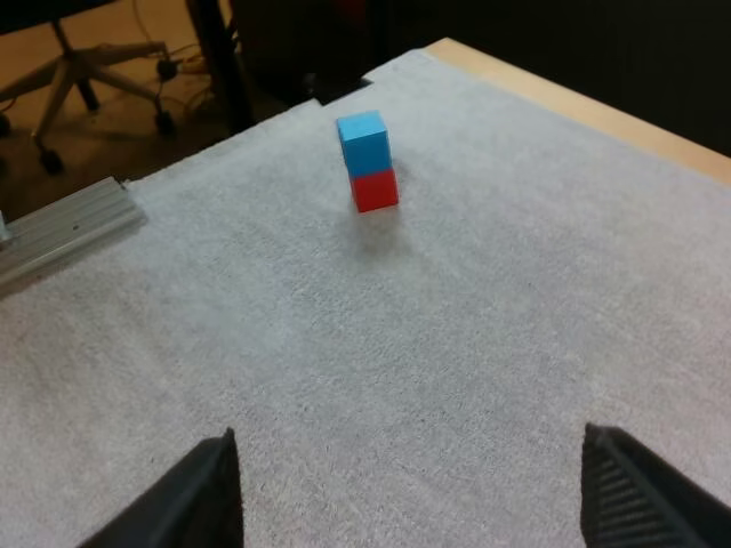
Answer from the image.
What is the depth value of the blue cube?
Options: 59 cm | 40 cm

59 cm

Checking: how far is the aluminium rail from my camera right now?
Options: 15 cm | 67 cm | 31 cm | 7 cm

67 cm

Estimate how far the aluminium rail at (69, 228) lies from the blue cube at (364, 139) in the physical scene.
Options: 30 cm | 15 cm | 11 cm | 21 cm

30 cm

